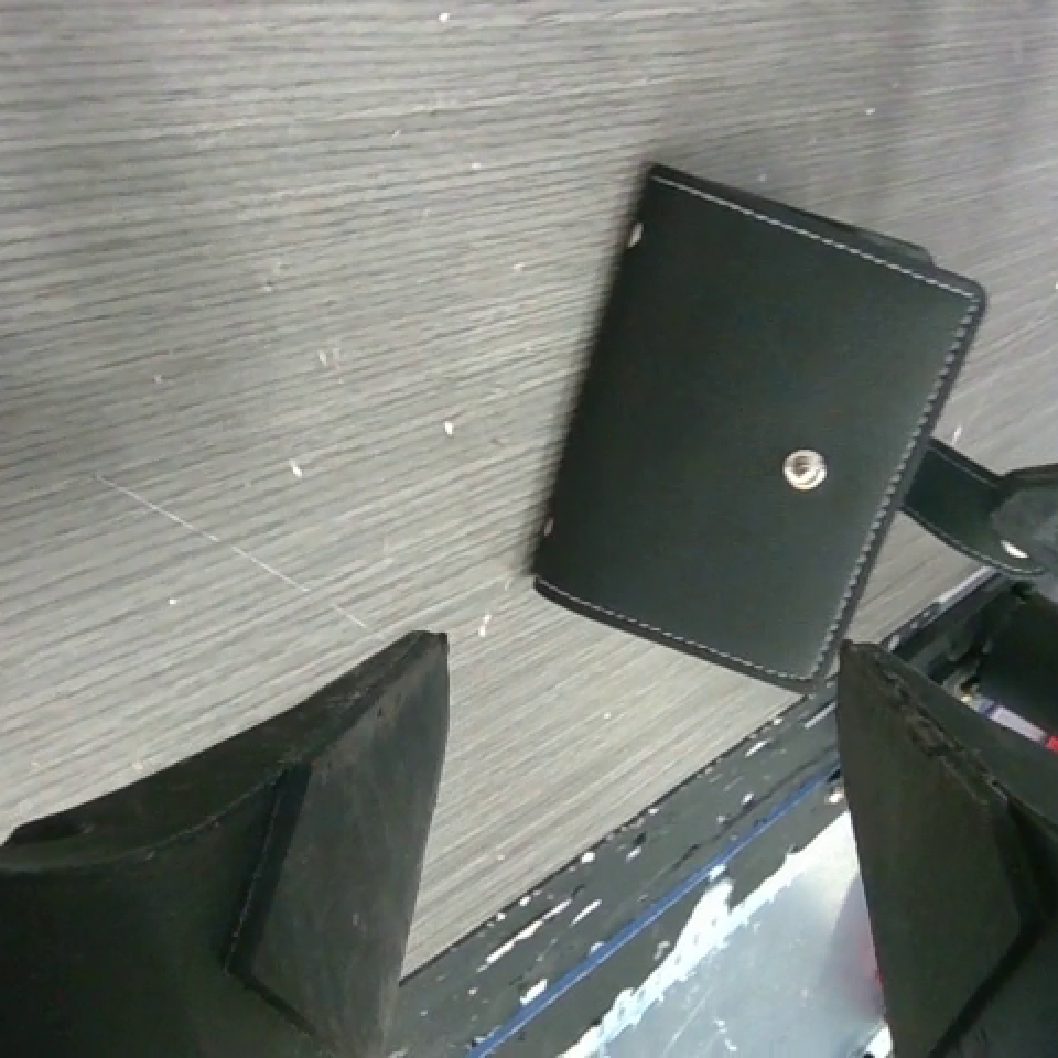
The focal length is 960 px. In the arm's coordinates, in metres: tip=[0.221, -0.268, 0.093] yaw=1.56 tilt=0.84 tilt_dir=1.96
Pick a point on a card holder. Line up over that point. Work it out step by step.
Card holder: at (787, 329)
Where the gripper would land: (369, 478)
Offset right in the picture ≈ 0.086 m
Offset up in the picture ≈ 0.019 m
Picture right, in the arm's axes = (cos(yaw), sin(yaw)) = (cos(1.56), sin(1.56)) = (0.011, 1.000)
Picture up, in the arm's axes = (-sin(yaw), cos(yaw)) = (-1.000, 0.011)
Move = offset right × picture right + offset up × picture up = 0.086 × (0.011, 1.000) + 0.019 × (-1.000, 0.011) = (-0.018, 0.086) m
Target = tip + move = (0.221, -0.268) + (-0.018, 0.086) = (0.203, -0.182) m
Length of the move = √((-0.018)² + 0.086²) = 0.088 m
Already lined up (within 0.02 m)? 0.088 ≥ 0.02, so no
